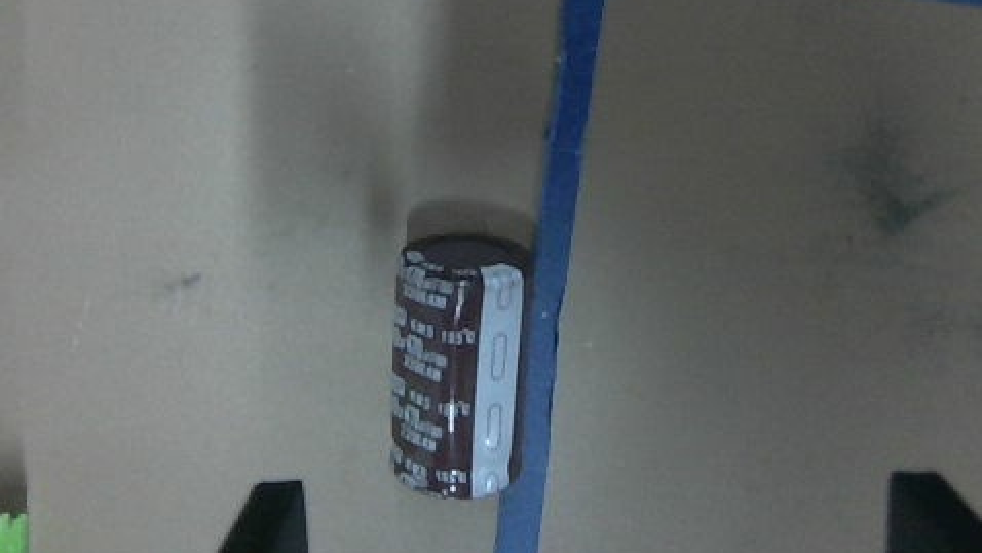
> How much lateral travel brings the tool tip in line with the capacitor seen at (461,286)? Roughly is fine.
Roughly 2 cm to the left.
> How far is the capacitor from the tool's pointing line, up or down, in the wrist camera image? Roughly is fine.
I'd say 3 cm up.
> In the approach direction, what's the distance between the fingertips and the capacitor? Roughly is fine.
Around 4 cm to go.
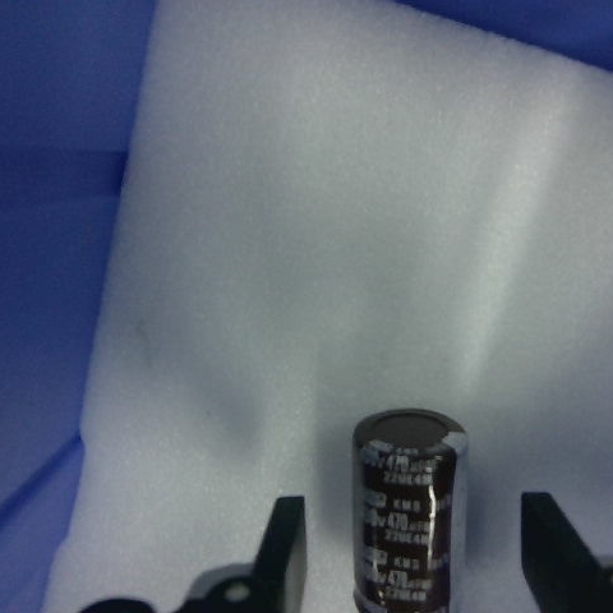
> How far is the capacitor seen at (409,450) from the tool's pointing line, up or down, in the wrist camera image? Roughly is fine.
I'd say 2 cm up.
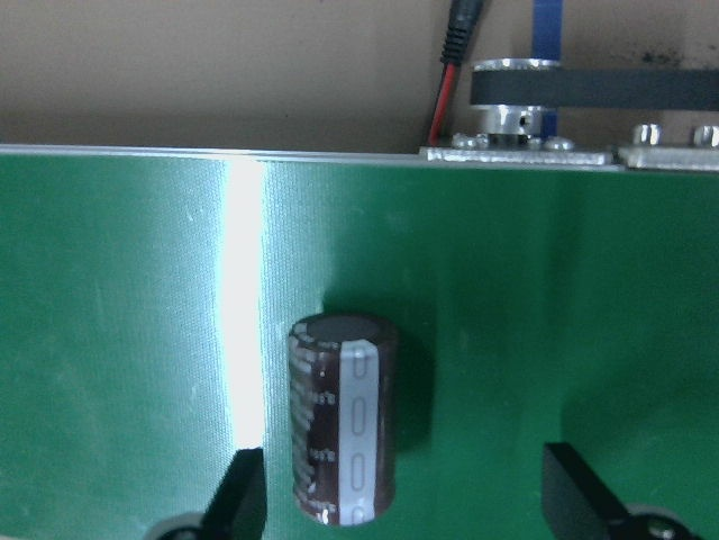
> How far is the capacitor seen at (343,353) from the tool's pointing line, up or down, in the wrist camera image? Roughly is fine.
I'd say 4 cm up.
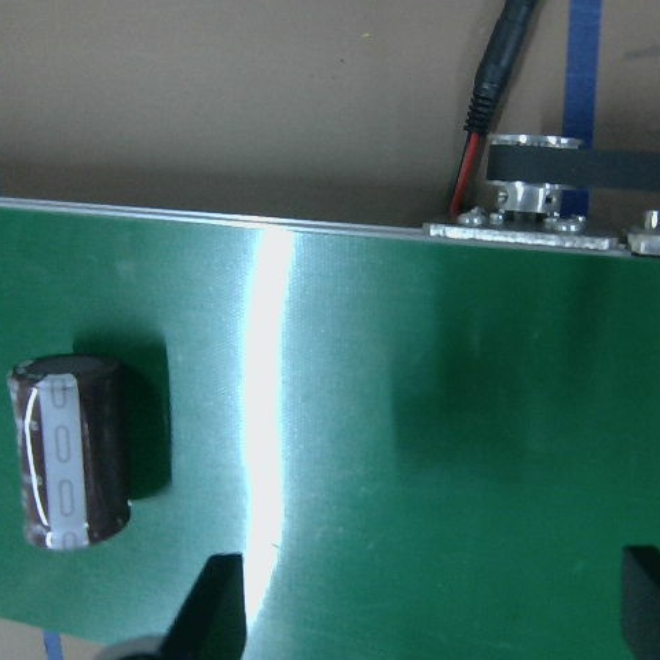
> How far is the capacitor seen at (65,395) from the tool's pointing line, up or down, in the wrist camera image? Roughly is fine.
I'd say 4 cm up.
